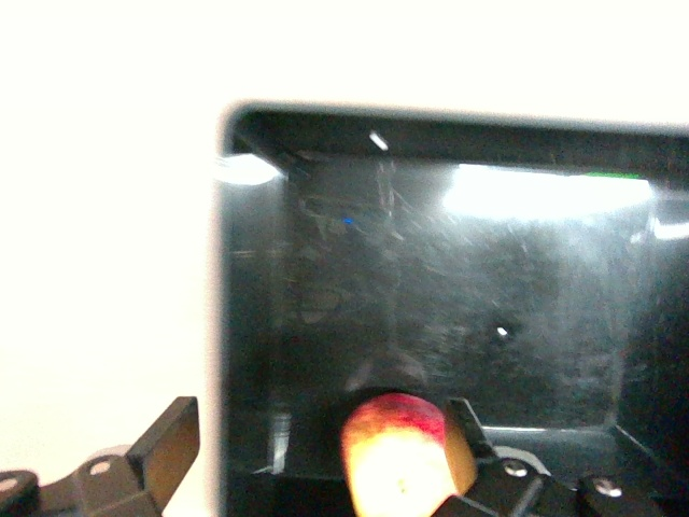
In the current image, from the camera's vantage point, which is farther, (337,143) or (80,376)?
(80,376)

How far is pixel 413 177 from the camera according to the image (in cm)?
25.7

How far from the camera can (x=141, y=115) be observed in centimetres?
25.7

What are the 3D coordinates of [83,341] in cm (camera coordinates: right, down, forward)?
(-17.8, 5.3, 27.8)

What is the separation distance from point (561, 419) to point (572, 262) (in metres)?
0.10

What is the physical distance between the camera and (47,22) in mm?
251

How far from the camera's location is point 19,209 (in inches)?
10.48

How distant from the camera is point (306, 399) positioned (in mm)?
277

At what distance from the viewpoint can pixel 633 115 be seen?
0.827 ft

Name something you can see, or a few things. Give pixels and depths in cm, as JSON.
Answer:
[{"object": "apple", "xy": [401, 452], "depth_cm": 21.8}]

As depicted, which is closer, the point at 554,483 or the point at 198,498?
the point at 554,483

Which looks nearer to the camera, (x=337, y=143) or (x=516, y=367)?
(x=337, y=143)

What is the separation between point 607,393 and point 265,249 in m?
0.24

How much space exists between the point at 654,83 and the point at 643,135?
0.13 m

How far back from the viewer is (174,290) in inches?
10.70

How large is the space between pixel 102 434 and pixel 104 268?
11.7 centimetres

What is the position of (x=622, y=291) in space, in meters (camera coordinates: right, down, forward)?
(0.175, 0.018, 0.263)

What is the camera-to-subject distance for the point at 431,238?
26.2 centimetres
